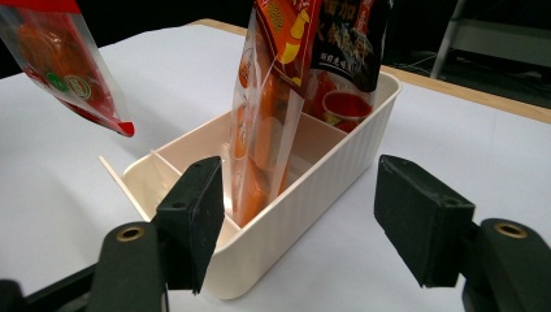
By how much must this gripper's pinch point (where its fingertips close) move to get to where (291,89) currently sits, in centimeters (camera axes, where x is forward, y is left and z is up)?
(1.4, 0.1, 3.6)

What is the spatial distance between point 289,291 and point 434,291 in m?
0.107

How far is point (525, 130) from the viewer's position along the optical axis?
34.0cm

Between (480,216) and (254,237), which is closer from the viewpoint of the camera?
(254,237)

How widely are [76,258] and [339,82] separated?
0.886ft

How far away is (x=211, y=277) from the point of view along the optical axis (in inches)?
6.62

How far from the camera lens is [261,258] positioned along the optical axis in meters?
0.188

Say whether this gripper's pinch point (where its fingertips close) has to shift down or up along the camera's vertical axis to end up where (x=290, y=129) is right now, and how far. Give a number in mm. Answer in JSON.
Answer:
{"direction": "up", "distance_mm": 19}

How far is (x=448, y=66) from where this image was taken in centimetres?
182.4

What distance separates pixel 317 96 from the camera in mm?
260

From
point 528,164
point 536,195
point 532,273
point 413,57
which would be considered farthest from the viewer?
point 413,57

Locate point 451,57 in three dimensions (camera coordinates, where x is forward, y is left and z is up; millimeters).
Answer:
(1855, -1168, 649)

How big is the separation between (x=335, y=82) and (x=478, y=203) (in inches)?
7.00

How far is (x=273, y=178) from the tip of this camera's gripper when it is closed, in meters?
0.055

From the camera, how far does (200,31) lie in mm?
632

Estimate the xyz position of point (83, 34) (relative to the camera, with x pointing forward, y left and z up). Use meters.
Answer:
(0.166, 0.114, 0.072)

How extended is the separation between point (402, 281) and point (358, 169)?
0.099m

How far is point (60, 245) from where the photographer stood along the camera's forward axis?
0.250m

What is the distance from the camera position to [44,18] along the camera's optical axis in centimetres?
17.3

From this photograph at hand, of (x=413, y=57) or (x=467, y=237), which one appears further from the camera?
(x=413, y=57)

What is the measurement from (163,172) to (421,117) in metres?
0.319

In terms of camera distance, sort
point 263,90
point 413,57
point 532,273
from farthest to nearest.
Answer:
point 413,57 → point 263,90 → point 532,273

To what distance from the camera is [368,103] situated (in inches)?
8.71

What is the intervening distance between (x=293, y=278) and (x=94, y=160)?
26.9cm

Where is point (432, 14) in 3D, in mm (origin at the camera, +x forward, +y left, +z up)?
(1758, -985, 884)

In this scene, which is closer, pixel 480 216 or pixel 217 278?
pixel 217 278

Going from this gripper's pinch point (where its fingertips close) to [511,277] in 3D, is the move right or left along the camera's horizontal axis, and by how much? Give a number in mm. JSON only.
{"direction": "right", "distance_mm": 34}
